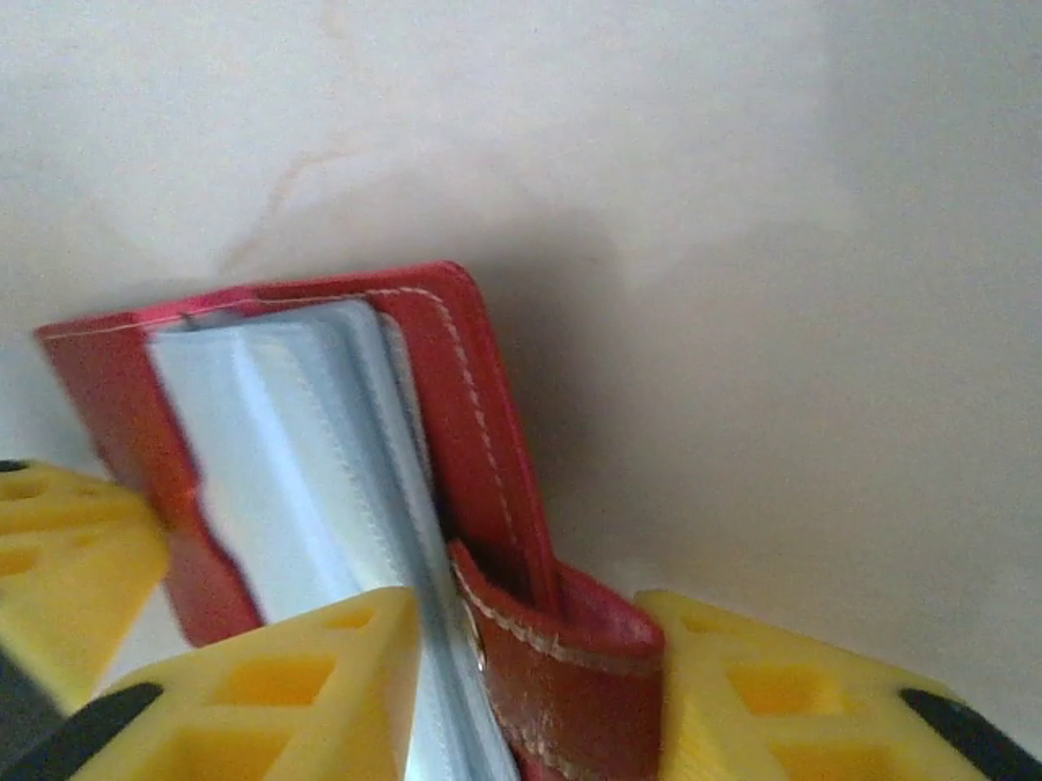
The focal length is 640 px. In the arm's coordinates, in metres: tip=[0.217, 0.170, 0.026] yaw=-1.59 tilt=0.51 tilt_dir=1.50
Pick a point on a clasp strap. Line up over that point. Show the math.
Clasp strap: at (570, 667)
Where the gripper would land: (527, 619)
Offset right in the image ≈ 0.013 m
Offset up in the image ≈ 0.011 m (measured parallel to the ground, though from here the point appears below the landing spot)
Image right, in the arm's axes = (cos(yaw), sin(yaw)) = (cos(-1.59), sin(-1.59)) = (-0.019, -1.000)
Image up, in the arm's axes = (-sin(yaw), cos(yaw)) = (1.000, -0.019)
Move = offset right × image right + offset up × image up = 0.013 × (-0.019, -1.000) + 0.011 × (1.000, -0.019) = (0.011, -0.013) m
Target = tip + move = (0.217, 0.170) + (0.011, -0.013) = (0.228, 0.157) m
Length of the move = √(0.011² + (-0.013)²) = 0.017 m
Lined up before moving (within 0.02 m)? 0.017 < 0.02, so yes
